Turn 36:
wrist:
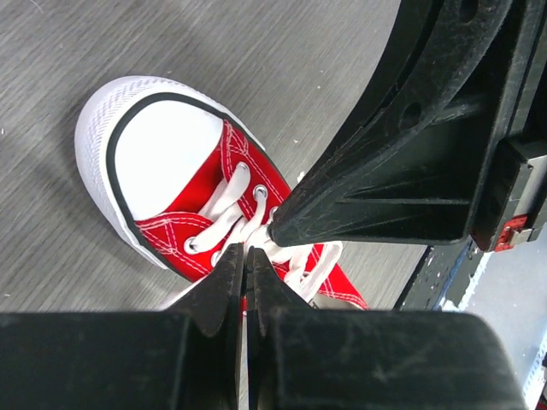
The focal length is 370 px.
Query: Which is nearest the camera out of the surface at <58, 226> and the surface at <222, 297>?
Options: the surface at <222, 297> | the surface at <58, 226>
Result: the surface at <222, 297>
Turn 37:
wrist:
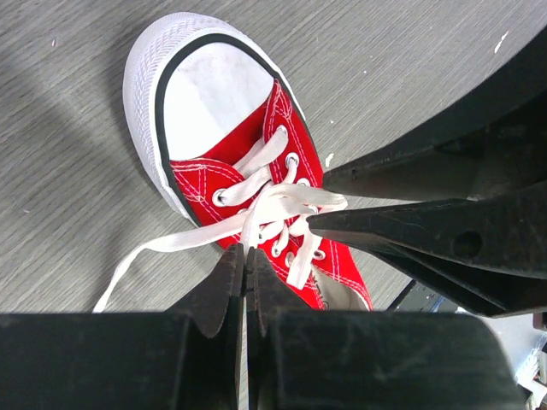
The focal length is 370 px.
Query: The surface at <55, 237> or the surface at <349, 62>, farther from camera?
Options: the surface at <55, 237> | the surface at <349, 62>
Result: the surface at <349, 62>
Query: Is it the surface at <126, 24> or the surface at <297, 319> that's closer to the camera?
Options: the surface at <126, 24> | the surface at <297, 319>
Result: the surface at <297, 319>
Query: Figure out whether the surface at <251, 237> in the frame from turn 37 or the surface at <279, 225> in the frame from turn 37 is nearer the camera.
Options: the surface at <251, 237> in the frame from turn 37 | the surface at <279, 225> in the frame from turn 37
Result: the surface at <251, 237> in the frame from turn 37
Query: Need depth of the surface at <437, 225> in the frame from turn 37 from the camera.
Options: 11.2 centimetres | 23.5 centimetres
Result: 11.2 centimetres
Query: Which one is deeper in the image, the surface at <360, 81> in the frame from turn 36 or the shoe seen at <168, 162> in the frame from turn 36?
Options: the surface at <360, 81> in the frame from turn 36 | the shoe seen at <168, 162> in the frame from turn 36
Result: the surface at <360, 81> in the frame from turn 36
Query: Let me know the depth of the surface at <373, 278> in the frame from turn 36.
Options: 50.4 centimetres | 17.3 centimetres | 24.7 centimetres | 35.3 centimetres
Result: 35.3 centimetres
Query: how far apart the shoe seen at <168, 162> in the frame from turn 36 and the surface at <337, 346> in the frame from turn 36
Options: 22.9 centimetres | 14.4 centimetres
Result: 14.4 centimetres
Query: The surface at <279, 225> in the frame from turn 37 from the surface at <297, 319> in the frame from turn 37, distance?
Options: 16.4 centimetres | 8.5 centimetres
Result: 16.4 centimetres
